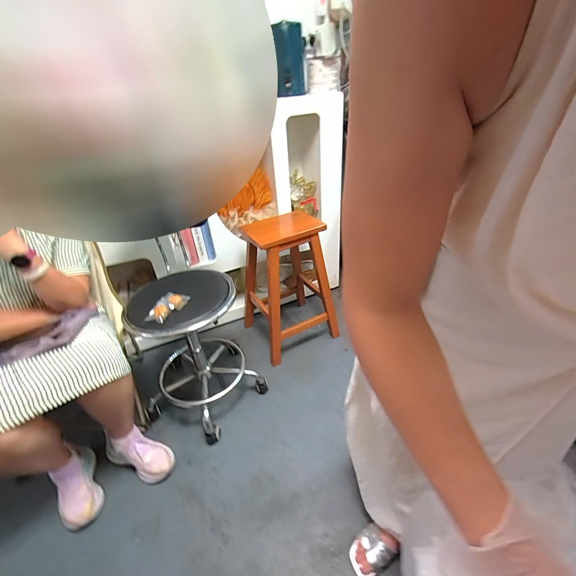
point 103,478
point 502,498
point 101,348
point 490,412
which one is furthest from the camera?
point 103,478

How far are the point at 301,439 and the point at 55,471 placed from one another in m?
0.793

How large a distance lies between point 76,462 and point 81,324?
473 millimetres

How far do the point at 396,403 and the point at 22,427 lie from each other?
90.1 cm

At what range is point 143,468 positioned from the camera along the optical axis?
104.6 cm

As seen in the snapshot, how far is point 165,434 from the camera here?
1177mm

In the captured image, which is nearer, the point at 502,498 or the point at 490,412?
the point at 502,498

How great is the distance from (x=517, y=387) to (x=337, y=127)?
4.508 feet

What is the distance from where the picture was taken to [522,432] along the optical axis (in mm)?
458

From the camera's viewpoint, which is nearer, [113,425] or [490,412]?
[490,412]

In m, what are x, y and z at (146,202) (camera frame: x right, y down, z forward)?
(-0.607, -0.368, 1.320)

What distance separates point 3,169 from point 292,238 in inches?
45.39

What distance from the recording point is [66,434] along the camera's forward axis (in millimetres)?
1141

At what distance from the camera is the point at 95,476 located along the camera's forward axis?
108.8 centimetres

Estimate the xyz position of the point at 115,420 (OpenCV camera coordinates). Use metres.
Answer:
(-0.555, 0.427, 0.991)

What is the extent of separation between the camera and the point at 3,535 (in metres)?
0.997

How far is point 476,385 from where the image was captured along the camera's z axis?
42.8 centimetres

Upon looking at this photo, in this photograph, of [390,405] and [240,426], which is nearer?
[390,405]

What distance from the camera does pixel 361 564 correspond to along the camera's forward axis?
81.2 centimetres

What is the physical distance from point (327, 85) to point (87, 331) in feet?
4.442

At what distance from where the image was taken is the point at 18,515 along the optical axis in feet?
3.450

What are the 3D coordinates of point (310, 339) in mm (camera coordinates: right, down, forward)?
(113, 264, 1583)

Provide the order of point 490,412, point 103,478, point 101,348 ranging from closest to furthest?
point 490,412
point 101,348
point 103,478
